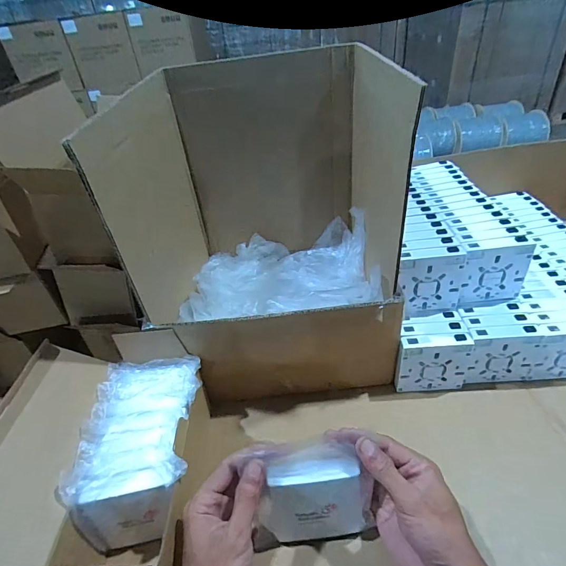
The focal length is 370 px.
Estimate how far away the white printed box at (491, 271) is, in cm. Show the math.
Edges: (463, 246), (535, 246)
Physical size: about 9.5 cm
Size in the image = 535 - 463 = 72 px
Depth = focal length * physical size / size in the image = 370 * 9.5 / 72 = 48.8 cm
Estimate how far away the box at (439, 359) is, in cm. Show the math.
Edges: (396, 363), (469, 363)
Physical size: about 9.4 cm
Size in the image = 469 - 396 = 73 px
Depth = focal length * physical size / size in the image = 370 * 9.4 / 73 = 47.6 cm
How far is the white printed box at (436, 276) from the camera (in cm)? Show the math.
Edges: (431, 248), (431, 312)
Physical size: about 8.3 cm
Size in the image = 312 - 248 = 64 px
Depth = focal length * physical size / size in the image = 370 * 8.3 / 64 = 48.0 cm
